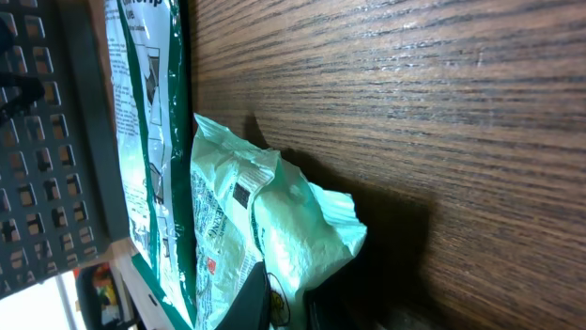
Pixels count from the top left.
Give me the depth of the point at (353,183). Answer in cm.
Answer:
8.4
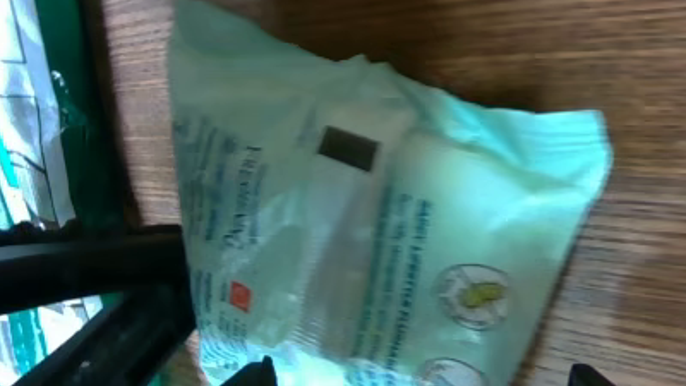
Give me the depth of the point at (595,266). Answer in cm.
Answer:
9.4
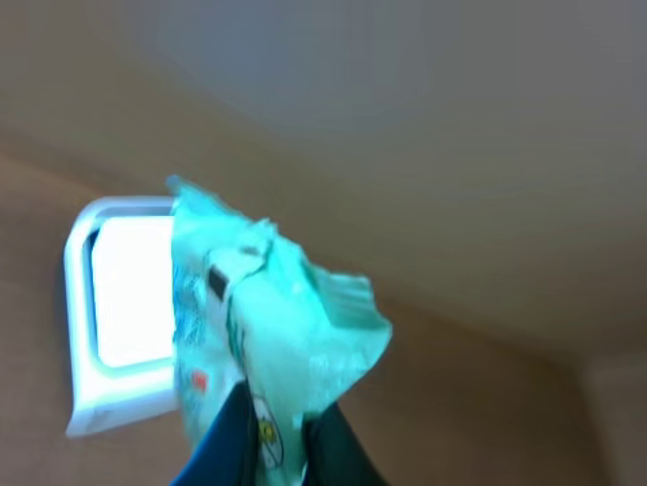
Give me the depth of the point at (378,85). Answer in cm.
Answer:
26.9
